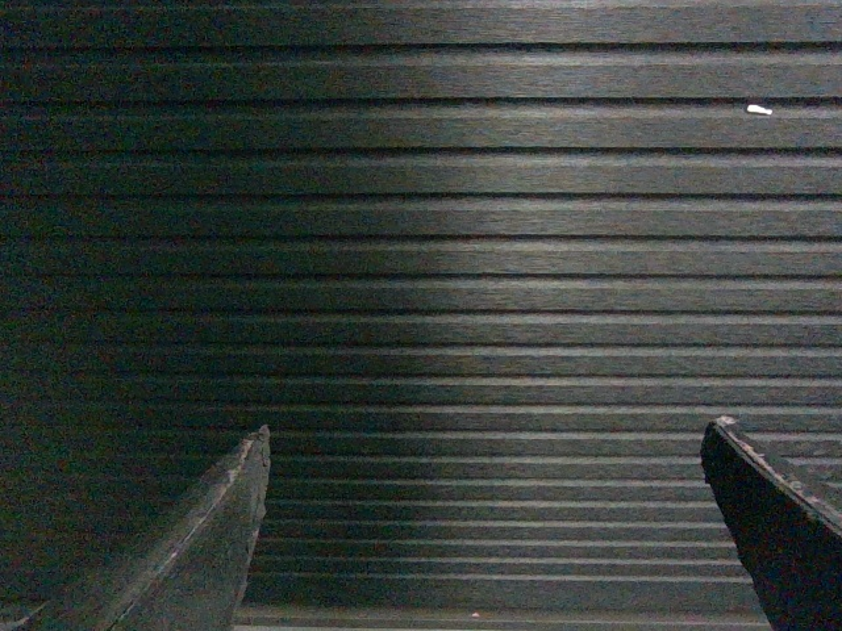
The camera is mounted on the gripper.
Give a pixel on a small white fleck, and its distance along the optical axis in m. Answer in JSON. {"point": [759, 108], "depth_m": 0.246}
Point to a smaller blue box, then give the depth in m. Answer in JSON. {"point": null, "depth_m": null}
